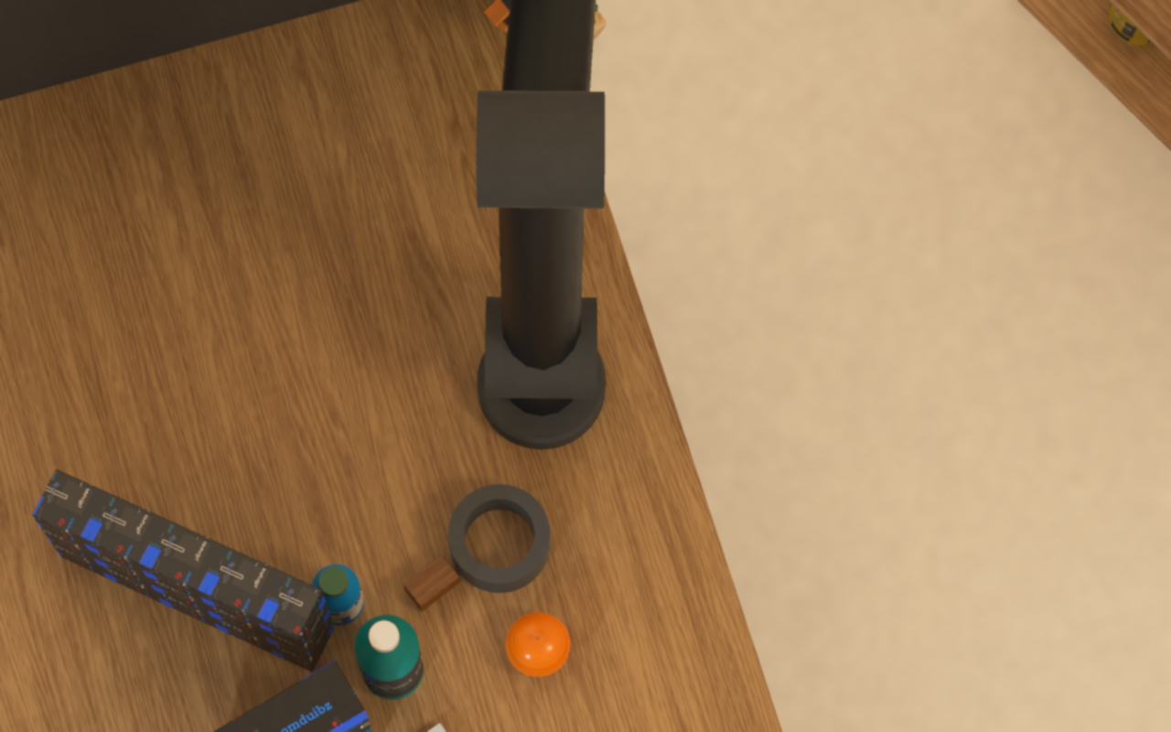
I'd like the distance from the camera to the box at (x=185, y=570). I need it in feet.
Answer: 10.0 feet
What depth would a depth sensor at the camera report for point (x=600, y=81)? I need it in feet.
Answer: 14.1 feet
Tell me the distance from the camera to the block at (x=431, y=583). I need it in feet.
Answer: 10.5 feet
